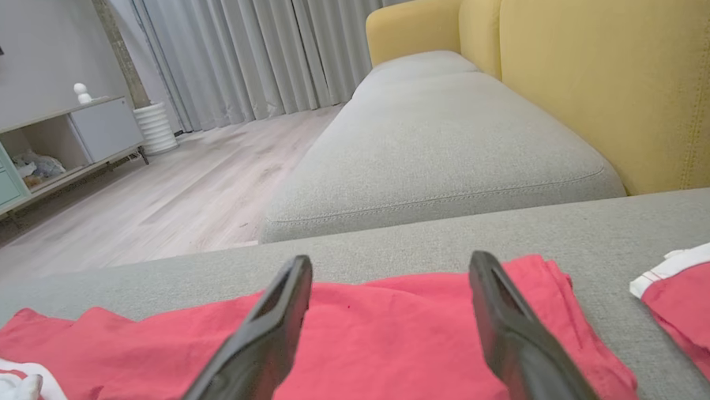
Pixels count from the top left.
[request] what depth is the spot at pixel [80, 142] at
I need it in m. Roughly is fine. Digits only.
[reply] 2.44
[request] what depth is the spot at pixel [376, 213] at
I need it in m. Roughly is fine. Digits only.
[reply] 0.56
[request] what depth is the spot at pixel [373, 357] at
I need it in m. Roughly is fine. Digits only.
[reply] 0.21
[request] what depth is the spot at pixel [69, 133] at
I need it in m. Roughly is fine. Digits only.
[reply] 2.42
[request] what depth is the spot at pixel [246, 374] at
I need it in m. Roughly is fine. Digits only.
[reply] 0.07
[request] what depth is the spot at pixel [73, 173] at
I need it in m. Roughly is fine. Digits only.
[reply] 2.36
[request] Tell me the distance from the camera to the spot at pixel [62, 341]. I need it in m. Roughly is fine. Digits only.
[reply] 0.26
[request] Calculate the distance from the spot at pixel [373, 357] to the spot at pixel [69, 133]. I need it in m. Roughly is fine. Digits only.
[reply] 2.83
